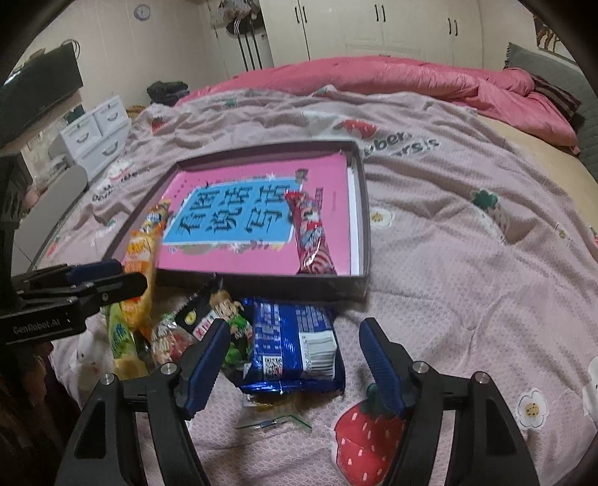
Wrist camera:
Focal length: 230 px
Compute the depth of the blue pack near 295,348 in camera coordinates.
Approx. 0.124m

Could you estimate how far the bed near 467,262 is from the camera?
Approx. 0.161m

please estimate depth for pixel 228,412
Approx. 0.131m

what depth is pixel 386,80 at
Approx. 0.492m

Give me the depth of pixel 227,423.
Approx. 0.125m

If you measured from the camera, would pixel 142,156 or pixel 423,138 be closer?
Pixel 423,138

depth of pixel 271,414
Approx. 0.118m

